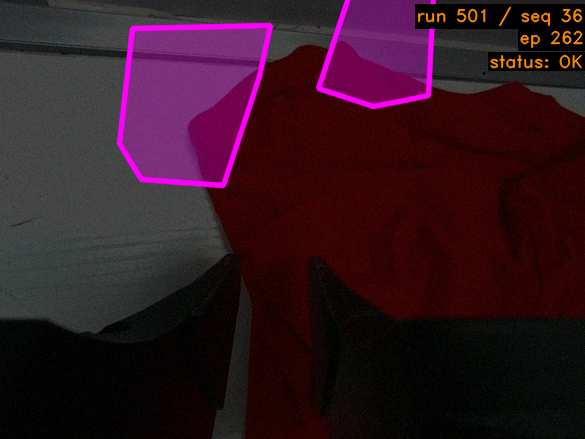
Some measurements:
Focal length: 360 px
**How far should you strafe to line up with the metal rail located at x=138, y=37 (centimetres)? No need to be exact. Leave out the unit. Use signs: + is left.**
7

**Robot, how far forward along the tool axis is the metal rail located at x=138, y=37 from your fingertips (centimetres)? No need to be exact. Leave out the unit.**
12

